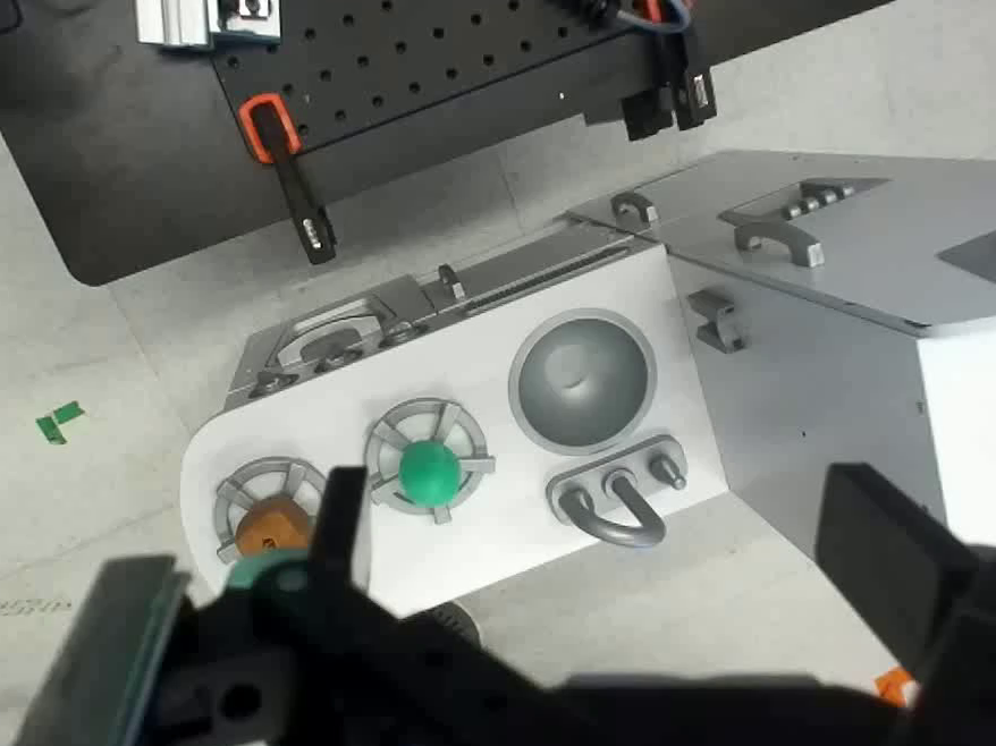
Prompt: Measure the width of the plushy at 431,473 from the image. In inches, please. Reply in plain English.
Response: I'd put it at 2.6 inches.

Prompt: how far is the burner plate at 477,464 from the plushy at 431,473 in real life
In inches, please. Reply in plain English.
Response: Best guess: 2.4 inches.

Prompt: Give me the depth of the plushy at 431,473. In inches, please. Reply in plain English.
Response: I'd say 33.7 inches.

